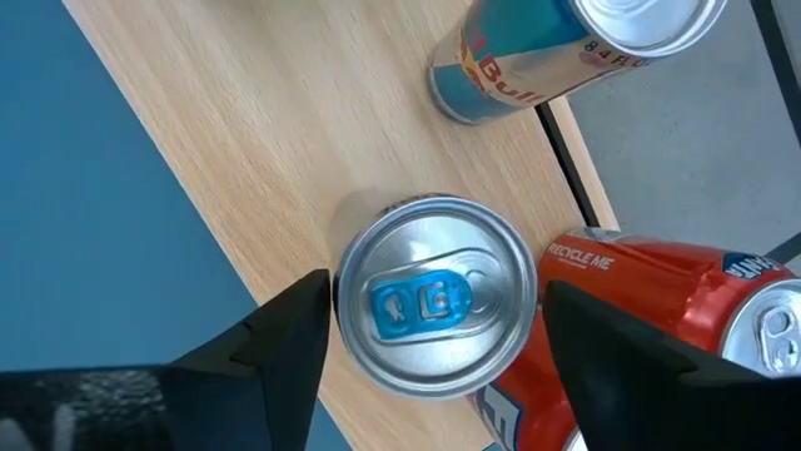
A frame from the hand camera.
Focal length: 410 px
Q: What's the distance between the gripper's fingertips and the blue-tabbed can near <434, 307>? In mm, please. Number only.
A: 10
